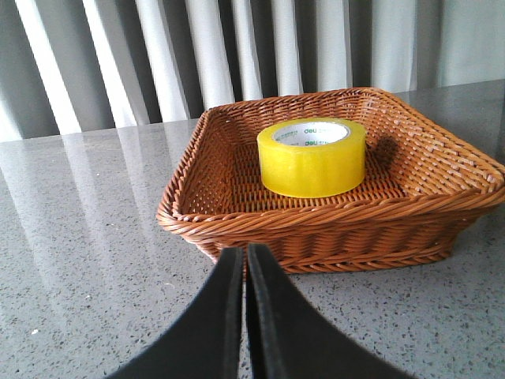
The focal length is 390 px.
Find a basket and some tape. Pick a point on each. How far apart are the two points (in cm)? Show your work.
Basket: at (428, 185), depth ≈ 33.9 cm
Tape: at (311, 157), depth ≈ 36.5 cm
Offset in the image plane ≈ 10.1 cm
Depth offset = 36.5 - 33.9 = 2.6 cm
Total distance = √(offset in the image plane² + depth offset²) = √(10.1² + 2.6²) = 10.4 cm
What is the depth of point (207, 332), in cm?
6.8
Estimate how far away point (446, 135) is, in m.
0.34
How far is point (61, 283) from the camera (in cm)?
32.7
